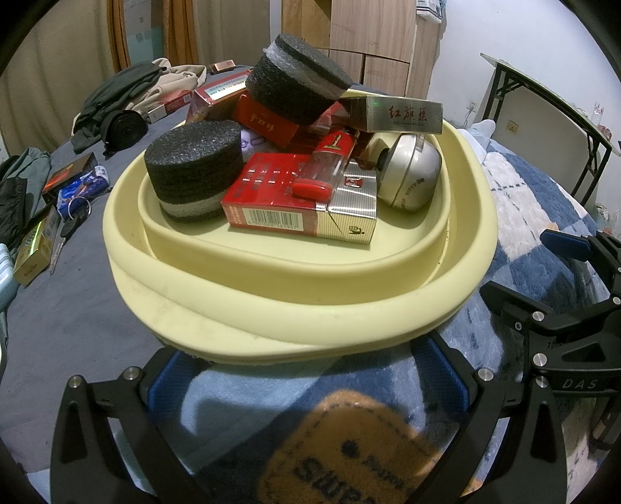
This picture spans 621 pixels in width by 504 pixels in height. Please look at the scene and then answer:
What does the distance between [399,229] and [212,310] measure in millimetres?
104

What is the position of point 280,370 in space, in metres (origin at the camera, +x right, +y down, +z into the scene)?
(-0.010, 0.047, 0.088)

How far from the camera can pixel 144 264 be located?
7.4 centimetres

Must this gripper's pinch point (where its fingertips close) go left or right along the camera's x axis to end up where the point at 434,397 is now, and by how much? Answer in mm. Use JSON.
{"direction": "right", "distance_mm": 56}

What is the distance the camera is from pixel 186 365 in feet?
0.268

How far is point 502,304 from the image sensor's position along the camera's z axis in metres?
0.097

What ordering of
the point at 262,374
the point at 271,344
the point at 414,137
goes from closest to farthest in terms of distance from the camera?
the point at 271,344, the point at 262,374, the point at 414,137

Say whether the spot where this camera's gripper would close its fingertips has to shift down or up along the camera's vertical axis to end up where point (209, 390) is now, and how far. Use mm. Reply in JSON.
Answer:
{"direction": "down", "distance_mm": 22}

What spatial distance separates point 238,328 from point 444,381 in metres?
0.078

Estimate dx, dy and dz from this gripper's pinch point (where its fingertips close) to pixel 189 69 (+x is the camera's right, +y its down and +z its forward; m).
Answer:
(-0.254, -0.436, 0.227)

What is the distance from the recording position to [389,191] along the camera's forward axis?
119mm

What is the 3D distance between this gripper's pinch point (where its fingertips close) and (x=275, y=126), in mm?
115

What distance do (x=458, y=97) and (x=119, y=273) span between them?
2.144m

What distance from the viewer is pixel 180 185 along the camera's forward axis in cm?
10.5

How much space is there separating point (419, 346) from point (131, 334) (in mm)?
143

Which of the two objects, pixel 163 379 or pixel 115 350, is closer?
pixel 163 379

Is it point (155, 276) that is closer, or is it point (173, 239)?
point (155, 276)

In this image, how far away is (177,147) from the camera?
104mm

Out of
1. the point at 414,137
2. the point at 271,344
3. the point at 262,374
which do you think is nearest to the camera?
the point at 271,344

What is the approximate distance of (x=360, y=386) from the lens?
0.085m

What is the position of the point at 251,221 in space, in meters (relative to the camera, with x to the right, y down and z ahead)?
(-0.028, -0.016, 0.120)

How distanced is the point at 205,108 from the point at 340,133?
0.084 metres

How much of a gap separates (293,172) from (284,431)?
0.122m

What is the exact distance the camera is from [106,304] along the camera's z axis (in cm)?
10.5

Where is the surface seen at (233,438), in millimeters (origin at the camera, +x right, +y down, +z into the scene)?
(-28, 73, 69)

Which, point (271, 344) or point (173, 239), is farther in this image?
point (173, 239)

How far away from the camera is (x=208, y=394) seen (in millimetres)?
79
